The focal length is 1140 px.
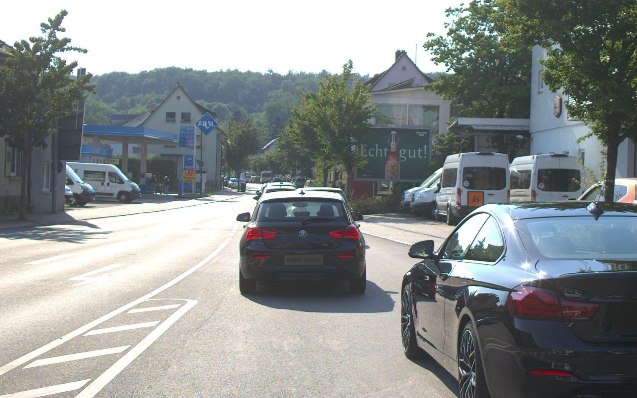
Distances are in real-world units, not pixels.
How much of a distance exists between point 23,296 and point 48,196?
36958 millimetres

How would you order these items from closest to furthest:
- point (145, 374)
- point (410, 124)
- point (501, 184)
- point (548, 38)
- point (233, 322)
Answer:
1. point (145, 374)
2. point (233, 322)
3. point (548, 38)
4. point (501, 184)
5. point (410, 124)

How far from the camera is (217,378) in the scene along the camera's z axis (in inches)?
353

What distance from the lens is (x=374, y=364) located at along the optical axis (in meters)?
9.54

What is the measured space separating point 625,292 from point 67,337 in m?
6.86

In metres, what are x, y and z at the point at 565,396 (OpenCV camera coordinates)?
(1.28, 1.03, 5.84)

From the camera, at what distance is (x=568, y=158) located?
41.2 m

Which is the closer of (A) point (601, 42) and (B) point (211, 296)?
(B) point (211, 296)

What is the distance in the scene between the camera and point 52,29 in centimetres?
4268

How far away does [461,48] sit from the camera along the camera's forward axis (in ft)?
188

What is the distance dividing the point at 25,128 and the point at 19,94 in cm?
138

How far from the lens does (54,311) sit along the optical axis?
13.3 meters

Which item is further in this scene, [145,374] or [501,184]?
[501,184]

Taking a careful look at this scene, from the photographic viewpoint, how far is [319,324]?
489 inches

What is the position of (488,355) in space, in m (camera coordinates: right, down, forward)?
(1.02, 0.94, 6.74)

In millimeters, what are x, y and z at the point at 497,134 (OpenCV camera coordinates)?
(9045, -2988, 56700)

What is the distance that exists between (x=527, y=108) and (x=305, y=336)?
145ft

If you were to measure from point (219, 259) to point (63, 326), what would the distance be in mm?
10998

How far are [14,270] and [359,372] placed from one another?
11.8 m

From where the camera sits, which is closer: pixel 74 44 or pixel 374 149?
pixel 74 44

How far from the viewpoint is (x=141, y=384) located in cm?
857

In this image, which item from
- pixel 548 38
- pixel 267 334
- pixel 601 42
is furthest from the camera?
pixel 548 38

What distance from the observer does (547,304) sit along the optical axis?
6.08 meters
